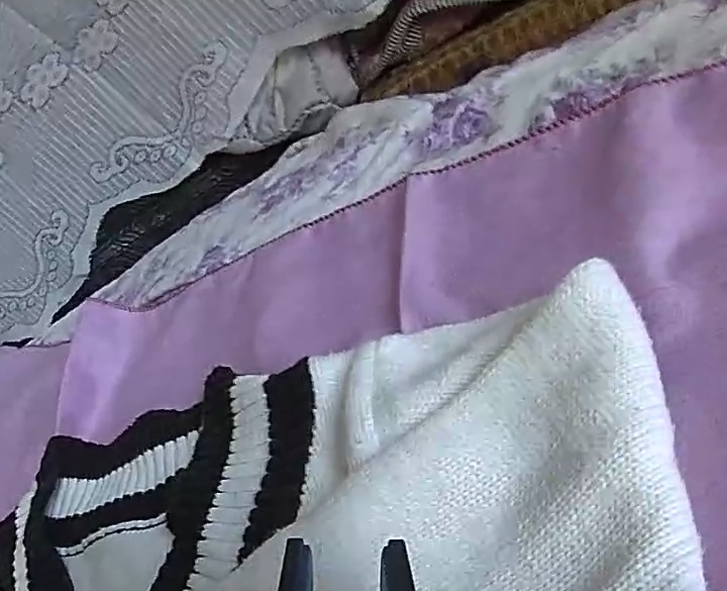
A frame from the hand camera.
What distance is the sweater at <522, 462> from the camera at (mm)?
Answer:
roughly 147 mm
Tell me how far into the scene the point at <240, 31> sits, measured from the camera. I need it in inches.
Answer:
roughly 17.4 in
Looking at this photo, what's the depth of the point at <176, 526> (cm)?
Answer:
roughly 21.7 cm
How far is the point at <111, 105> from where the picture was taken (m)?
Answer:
roughly 0.491 m
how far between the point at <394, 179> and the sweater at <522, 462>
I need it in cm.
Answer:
roughly 17.0 cm
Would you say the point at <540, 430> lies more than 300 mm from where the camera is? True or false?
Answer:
false
